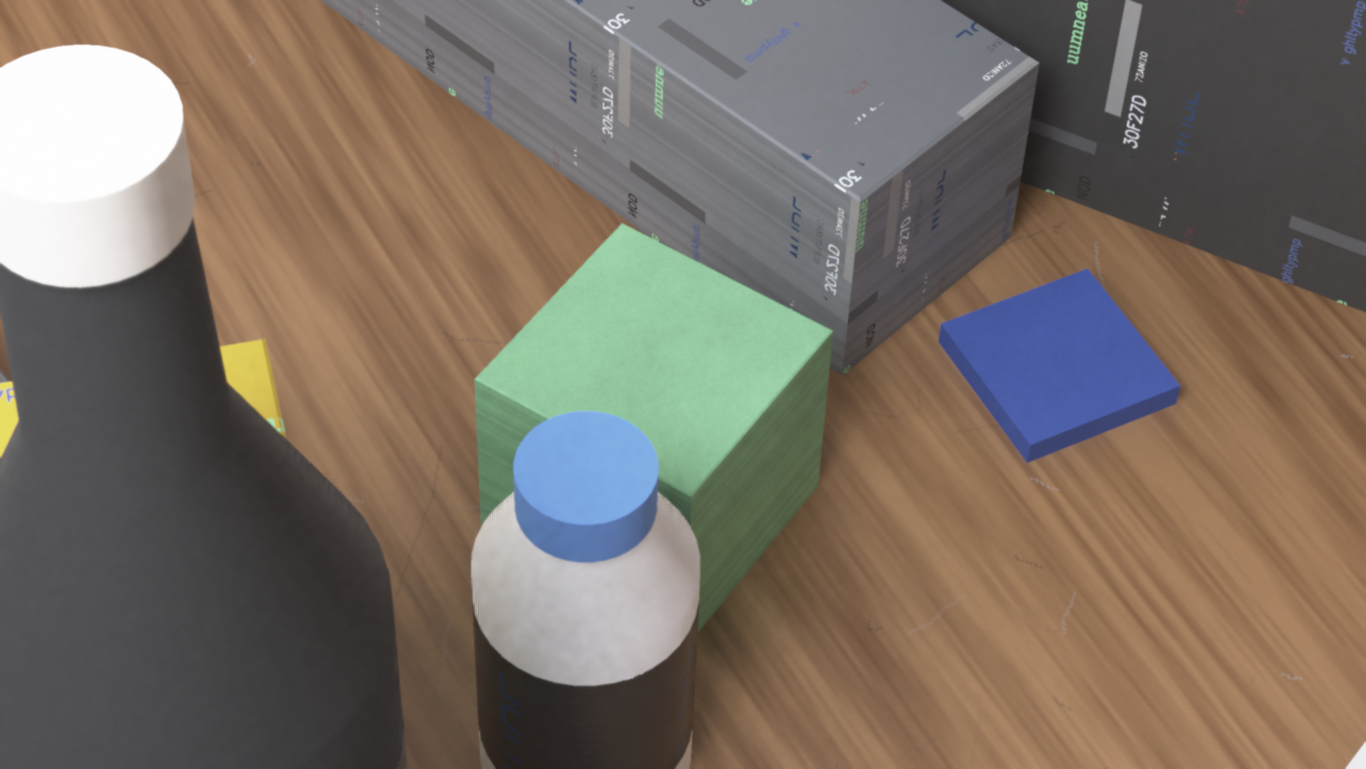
Is the tile at (1058, 365) more distant from the camera than 50 centimeters? Return JSON.
=> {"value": true}
What's the range from the camera to pixel (1020, 166) in centimeters? Return JSON.
=> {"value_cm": 78.1}
What's the 3D distance the bottle at (585, 606) to the tile at (1058, 365) in centimeters? Return JSON.
=> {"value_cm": 19.6}
